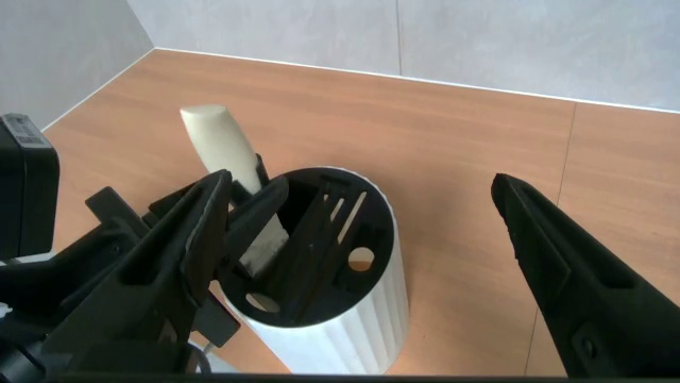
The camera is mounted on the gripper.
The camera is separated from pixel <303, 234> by 28.4 centimeters.
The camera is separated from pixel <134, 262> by 8.0 centimeters.
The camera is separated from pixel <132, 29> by 97.6 centimeters.
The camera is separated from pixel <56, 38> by 84.7 centimeters.
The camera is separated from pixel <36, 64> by 83.0 centimeters.
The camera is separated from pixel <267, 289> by 25.9 centimeters.
